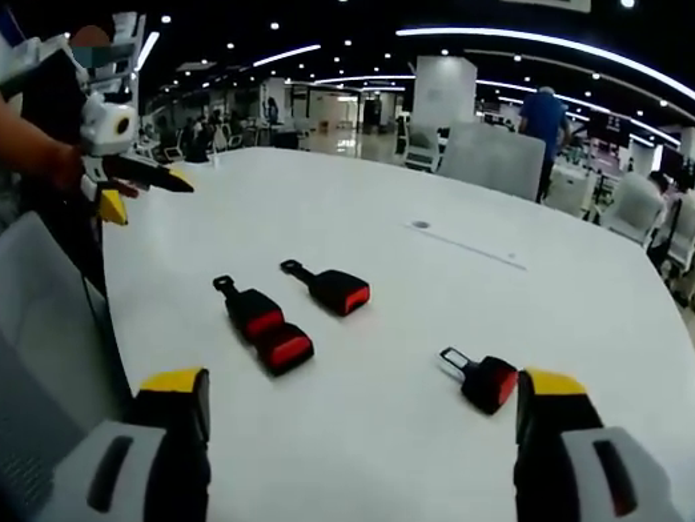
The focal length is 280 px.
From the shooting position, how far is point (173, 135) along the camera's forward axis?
4.522 m

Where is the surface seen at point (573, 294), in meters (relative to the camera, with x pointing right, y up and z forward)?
(0.404, -0.066, 0.383)

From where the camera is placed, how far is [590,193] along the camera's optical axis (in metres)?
2.038

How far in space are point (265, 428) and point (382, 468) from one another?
0.336 ft

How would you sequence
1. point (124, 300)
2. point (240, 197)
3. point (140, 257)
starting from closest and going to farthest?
1. point (124, 300)
2. point (140, 257)
3. point (240, 197)

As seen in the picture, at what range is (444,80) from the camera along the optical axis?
4.005 metres

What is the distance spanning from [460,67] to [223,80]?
503.5 cm

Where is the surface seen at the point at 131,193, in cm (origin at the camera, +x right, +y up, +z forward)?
(-31.5, 9.4, 31.1)

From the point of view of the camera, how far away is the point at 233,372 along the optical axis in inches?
9.95

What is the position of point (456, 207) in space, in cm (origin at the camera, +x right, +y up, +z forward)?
(31.1, 15.3, 75.4)

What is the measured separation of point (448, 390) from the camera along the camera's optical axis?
0.800 feet

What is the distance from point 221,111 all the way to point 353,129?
121.69 inches

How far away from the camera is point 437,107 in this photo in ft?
13.852

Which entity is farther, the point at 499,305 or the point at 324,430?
the point at 499,305

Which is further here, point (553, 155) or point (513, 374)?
point (553, 155)

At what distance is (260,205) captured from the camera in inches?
27.27

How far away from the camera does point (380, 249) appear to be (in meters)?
0.500

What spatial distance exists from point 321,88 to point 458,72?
126.58 inches

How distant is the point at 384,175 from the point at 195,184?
719 mm

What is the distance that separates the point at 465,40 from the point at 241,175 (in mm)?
4782

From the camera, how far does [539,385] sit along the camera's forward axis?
0.257 feet

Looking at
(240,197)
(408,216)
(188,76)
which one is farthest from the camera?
(188,76)

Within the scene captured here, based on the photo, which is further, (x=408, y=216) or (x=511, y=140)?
(x=511, y=140)
